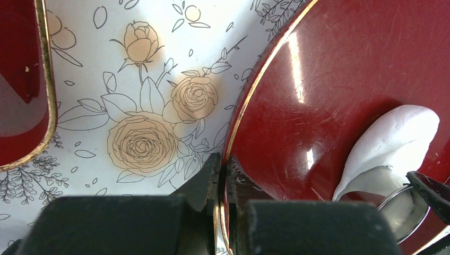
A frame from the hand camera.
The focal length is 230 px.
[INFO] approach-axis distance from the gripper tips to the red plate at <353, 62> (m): 0.048
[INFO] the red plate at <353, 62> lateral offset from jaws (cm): 8.6 to the right
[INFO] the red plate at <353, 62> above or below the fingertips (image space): above
